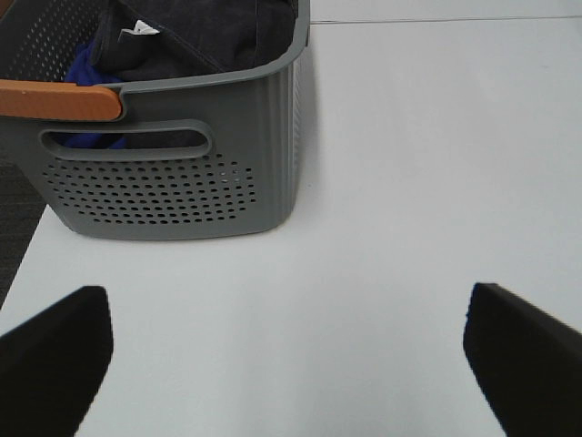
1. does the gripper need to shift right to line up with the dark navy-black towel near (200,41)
no
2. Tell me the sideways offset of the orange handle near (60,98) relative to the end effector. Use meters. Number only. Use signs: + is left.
+0.142
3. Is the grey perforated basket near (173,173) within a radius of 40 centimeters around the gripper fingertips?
yes
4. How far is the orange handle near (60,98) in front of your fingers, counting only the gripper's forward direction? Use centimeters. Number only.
19.2
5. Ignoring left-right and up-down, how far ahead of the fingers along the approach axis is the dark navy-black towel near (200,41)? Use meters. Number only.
0.365
